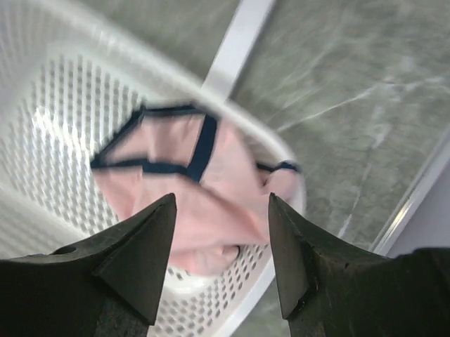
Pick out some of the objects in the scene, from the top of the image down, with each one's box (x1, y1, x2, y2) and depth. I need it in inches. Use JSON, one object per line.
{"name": "white plastic laundry basket", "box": [0, 0, 295, 337], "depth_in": 12.4}
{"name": "pink cloth", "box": [91, 106, 298, 275], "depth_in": 9.4}

